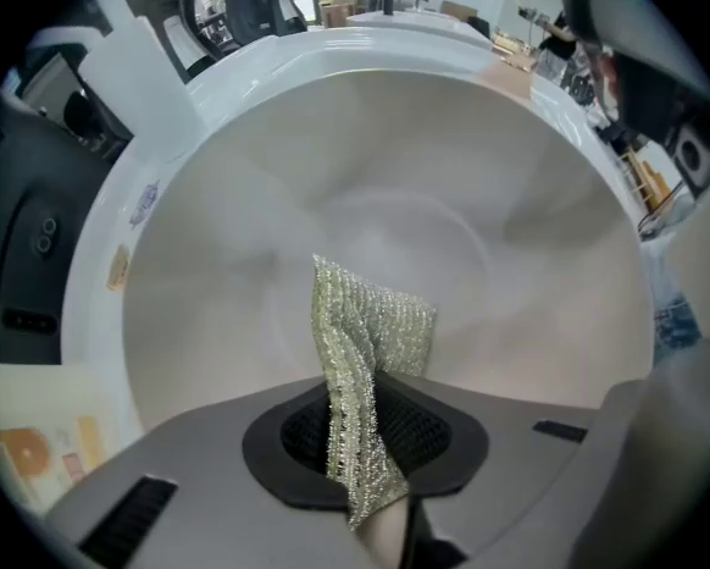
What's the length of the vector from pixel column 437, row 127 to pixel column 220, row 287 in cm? 22.0
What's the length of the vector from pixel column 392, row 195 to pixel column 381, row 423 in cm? 16.6
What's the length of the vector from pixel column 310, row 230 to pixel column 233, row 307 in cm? 9.1
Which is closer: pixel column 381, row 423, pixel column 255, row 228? pixel column 381, row 423
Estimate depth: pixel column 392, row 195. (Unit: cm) 15.1
